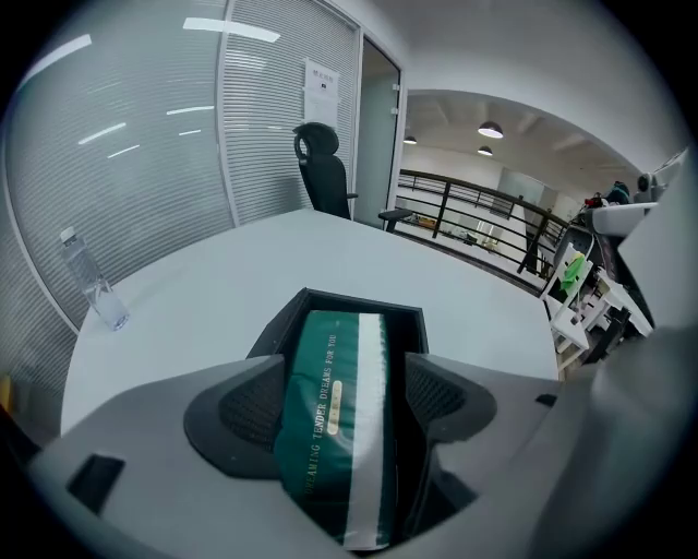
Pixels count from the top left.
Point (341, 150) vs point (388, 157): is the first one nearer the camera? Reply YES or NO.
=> YES
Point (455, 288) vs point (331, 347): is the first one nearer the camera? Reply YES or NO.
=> NO
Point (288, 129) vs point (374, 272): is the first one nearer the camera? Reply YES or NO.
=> NO
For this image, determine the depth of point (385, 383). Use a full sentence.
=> From the viewpoint of this photo, point (385, 383) is 0.098 m away.
